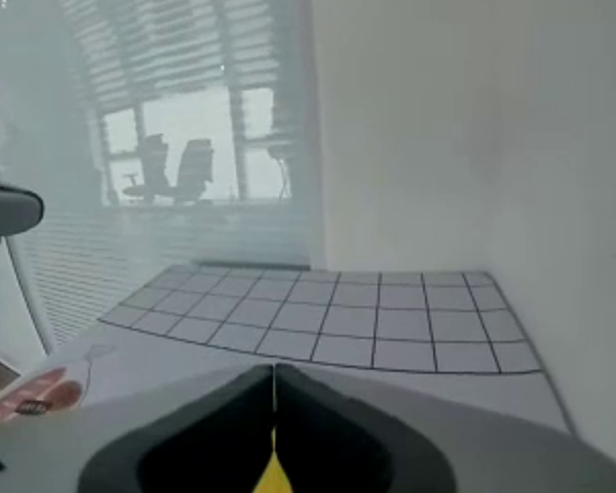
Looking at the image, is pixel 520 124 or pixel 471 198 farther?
pixel 471 198

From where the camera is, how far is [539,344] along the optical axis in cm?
30.2

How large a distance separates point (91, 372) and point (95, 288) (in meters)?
0.527

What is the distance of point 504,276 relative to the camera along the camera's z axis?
16.34 inches

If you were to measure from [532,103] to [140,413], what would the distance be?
1.757 ft

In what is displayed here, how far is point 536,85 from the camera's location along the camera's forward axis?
282mm

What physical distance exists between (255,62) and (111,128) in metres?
0.347

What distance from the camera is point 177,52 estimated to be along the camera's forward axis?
459 millimetres

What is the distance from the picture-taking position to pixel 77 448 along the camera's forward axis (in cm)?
21.1

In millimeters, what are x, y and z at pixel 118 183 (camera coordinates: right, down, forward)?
(-412, -132, 589)

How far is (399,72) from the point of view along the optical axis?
40.3cm

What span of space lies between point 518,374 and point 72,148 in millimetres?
895

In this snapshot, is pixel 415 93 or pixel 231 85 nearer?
pixel 415 93

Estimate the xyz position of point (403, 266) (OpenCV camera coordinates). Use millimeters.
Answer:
(157, 33, 507)

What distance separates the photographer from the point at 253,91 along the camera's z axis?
1.520ft

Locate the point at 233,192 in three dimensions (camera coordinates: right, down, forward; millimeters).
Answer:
(-135, -98, 539)

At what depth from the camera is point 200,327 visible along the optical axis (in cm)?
40.2

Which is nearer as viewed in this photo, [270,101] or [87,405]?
[87,405]

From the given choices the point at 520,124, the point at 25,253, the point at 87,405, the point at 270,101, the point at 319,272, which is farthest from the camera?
the point at 25,253

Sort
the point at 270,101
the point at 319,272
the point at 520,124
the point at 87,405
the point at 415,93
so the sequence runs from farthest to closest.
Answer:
1. the point at 319,272
2. the point at 270,101
3. the point at 415,93
4. the point at 520,124
5. the point at 87,405

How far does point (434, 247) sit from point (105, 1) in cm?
78.8

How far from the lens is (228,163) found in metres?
0.520

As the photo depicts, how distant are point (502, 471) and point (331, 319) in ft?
0.840
